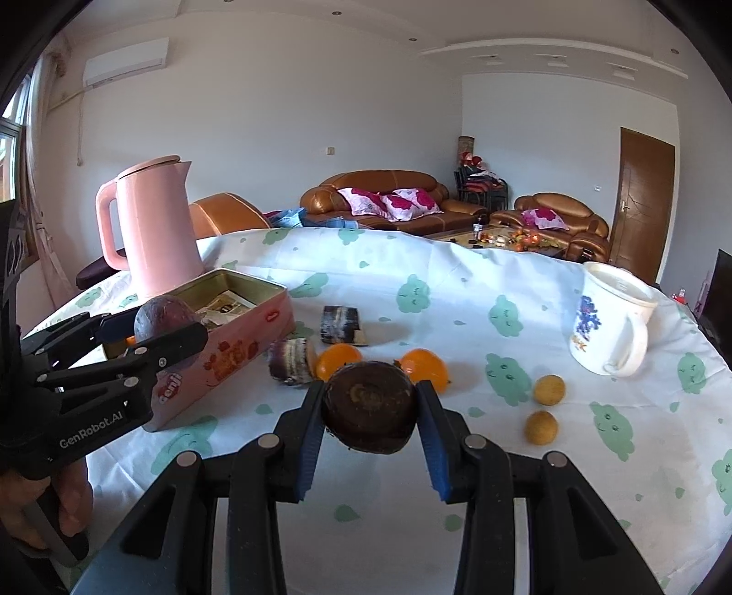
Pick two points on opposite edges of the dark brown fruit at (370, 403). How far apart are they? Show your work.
True size ≈ 3.7 cm
Edges: (363, 451), (377, 361)
Apparent size = √((377 − 363)² + (451 − 361)²) = 91 px
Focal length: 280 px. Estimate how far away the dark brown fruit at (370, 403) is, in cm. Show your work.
Depth = focal length × true size / apparent size = 280 × 3.7 / 91 = 11.4 cm
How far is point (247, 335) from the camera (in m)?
0.246
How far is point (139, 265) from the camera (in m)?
0.339
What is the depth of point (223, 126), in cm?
183.0
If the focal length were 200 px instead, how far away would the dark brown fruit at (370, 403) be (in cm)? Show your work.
Depth = focal length × true size / apparent size = 200 × 3.7 / 91 = 8.1 cm
